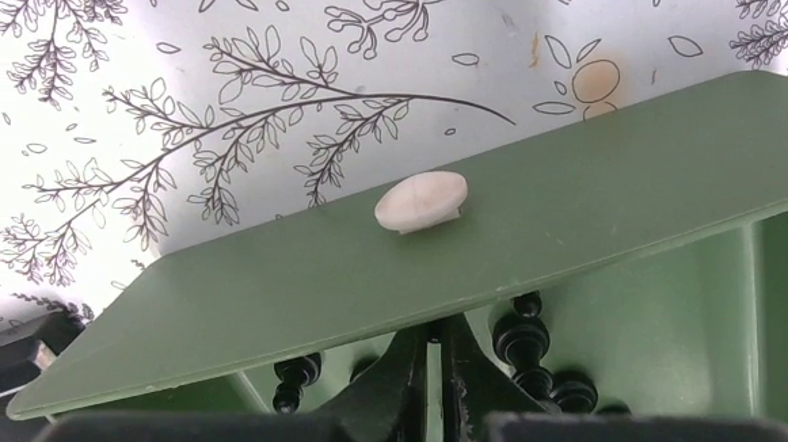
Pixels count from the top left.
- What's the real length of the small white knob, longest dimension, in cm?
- 2.1 cm
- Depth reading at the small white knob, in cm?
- 11.3 cm
